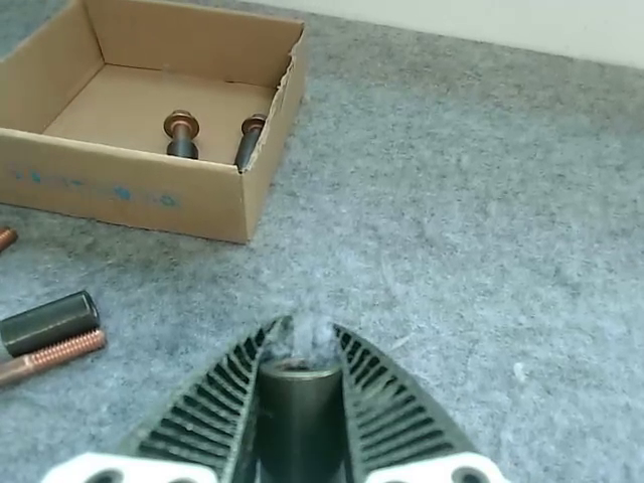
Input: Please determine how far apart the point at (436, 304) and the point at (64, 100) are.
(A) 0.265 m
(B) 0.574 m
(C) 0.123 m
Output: (A)
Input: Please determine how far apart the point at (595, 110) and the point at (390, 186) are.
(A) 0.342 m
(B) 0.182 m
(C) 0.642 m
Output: (B)
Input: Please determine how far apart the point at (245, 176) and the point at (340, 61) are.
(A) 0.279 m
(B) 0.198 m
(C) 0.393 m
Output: (B)
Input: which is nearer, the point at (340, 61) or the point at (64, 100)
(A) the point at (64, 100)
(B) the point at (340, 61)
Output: (A)
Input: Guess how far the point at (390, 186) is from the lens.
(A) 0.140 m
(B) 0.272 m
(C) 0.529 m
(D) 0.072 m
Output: (B)
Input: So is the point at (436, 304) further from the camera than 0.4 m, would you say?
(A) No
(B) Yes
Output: (A)
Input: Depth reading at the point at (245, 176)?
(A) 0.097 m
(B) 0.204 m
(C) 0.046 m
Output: (B)
